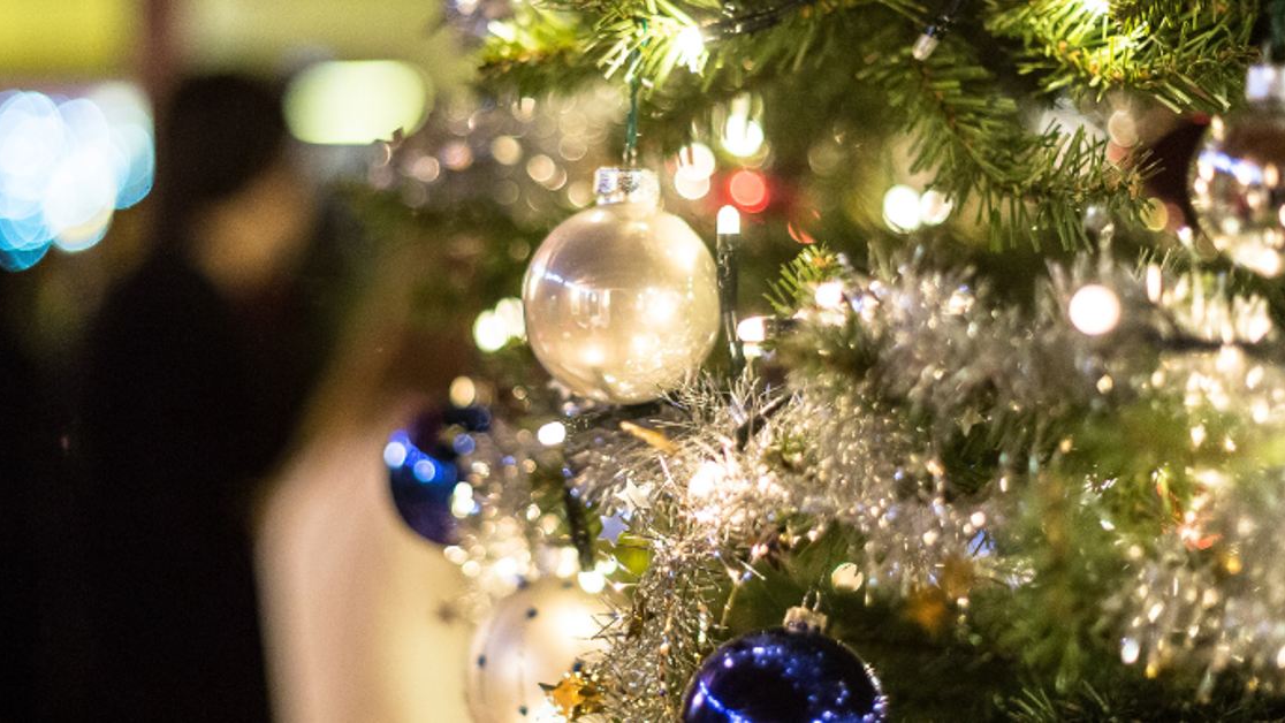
How far does pixel x=1055, y=550 lie from the point of view of this shot?
378 millimeters
How far does the green wire at x=632, y=106 lie from the point of view of this shot?
443 millimeters
Guess how far the round glass bauble at x=622, y=297 is from the lens.
415 millimeters
